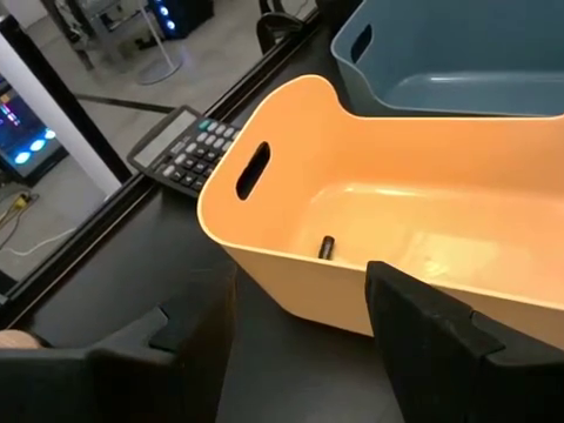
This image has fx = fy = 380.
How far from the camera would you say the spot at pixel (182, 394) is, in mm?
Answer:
63 millimeters
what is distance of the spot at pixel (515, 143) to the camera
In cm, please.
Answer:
31.6 centimeters
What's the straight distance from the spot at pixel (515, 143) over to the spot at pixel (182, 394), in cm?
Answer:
33.7 centimeters
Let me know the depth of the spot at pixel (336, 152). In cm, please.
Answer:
39.4 centimeters
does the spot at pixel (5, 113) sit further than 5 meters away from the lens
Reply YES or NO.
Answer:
NO
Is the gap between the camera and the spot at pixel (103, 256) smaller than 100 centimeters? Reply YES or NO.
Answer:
YES
